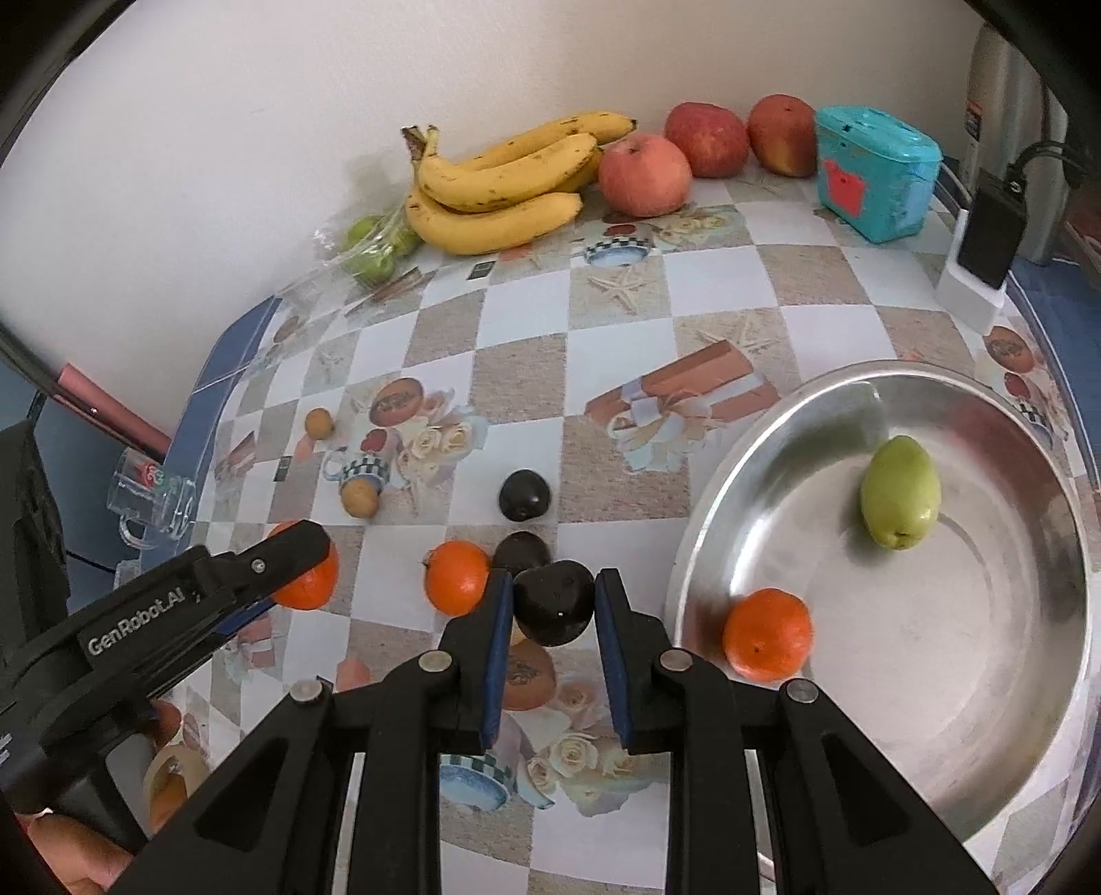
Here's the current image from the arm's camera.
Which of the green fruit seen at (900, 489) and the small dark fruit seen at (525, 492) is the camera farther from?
The small dark fruit
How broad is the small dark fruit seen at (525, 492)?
2.5 cm
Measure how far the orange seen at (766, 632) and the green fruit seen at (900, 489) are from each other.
7.9 cm
